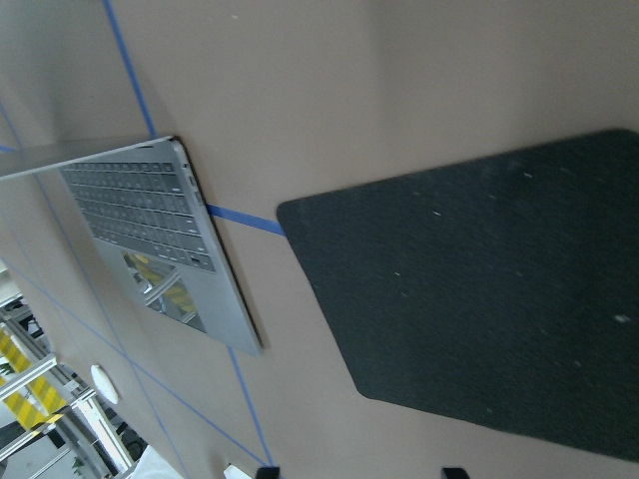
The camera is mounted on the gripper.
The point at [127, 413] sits 117.1 cm from the camera.
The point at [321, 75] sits 22.8 cm from the camera.
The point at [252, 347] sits 43.1 cm from the camera.
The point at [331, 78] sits 22.5 cm from the camera.
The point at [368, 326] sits 30.3 cm from the camera.
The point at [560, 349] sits 21.3 cm from the camera.
